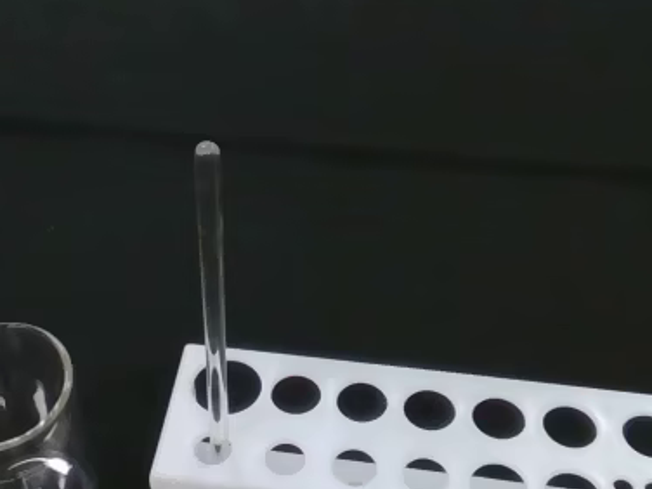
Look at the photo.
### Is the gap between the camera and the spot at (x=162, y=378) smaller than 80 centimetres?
Yep.

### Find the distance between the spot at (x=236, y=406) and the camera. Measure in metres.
0.476 metres.

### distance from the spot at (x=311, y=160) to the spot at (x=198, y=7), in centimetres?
19.6 centimetres.

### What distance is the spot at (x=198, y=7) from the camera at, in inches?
31.9 inches.

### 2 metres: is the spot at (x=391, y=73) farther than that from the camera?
Nope.

